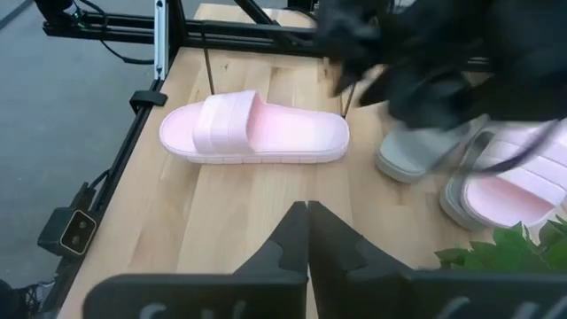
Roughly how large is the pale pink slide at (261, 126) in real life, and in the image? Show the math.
True span ≈ 25.3 cm
Edge pixels: (160, 128), (347, 125)
Span in pixels = √((347 − 160)² + (128 − 125)²) = 187 px
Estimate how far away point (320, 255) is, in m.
0.085
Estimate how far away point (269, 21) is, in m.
0.569
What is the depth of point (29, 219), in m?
1.227
